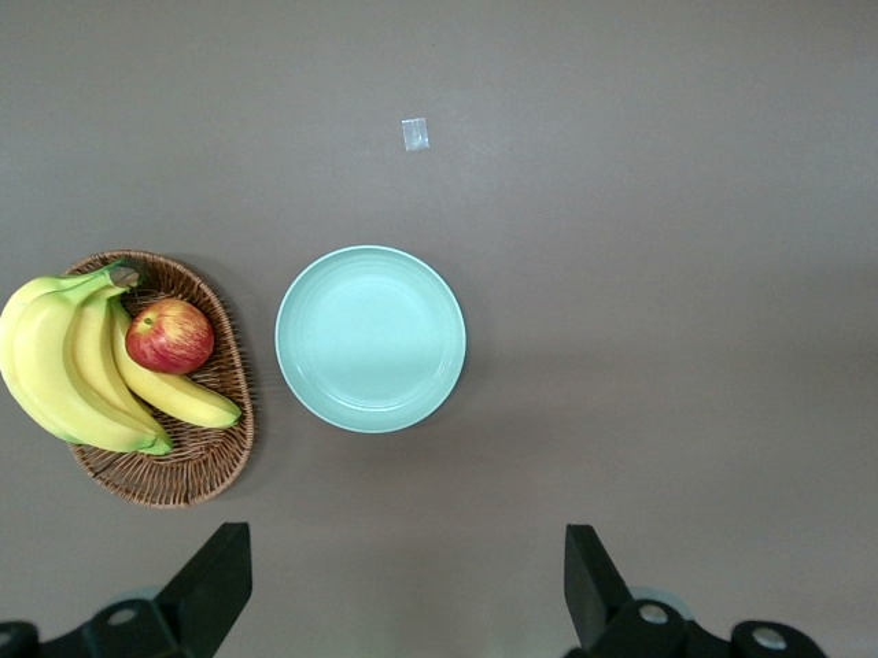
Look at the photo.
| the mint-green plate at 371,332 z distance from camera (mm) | 571 |
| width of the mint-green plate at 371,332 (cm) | 19.6 |
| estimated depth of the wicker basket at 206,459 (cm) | 59.2 |
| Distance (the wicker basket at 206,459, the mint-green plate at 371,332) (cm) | 23.6 |
